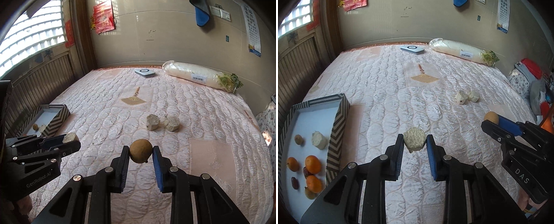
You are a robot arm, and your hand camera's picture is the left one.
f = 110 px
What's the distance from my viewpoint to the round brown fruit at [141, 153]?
Looks like 11 centimeters.
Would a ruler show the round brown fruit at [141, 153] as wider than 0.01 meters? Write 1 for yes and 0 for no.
1
